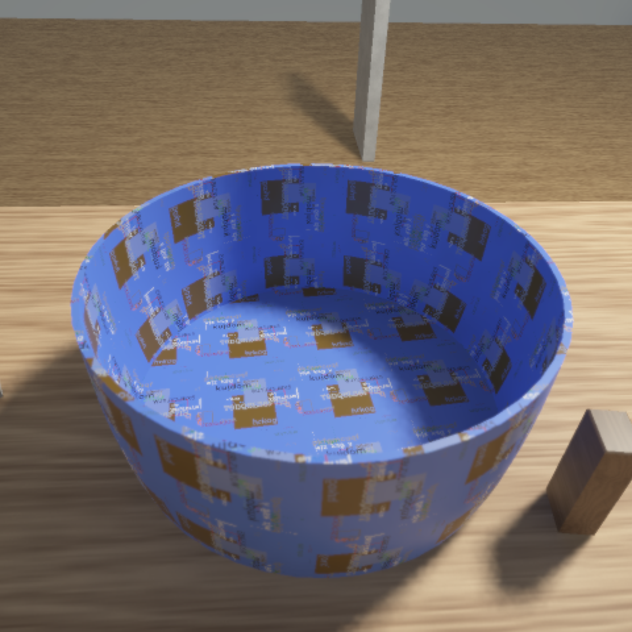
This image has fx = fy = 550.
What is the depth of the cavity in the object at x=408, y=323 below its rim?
Approximately 8.3 cm
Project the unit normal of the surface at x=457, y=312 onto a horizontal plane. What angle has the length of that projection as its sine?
Approximately 82 degrees
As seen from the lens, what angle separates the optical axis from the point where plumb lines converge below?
Approximately 51 degrees
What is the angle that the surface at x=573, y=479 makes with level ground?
Approximately 90 degrees
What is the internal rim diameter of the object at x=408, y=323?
Approximately 20.1 cm
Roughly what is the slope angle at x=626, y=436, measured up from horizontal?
Approximately 0 degrees
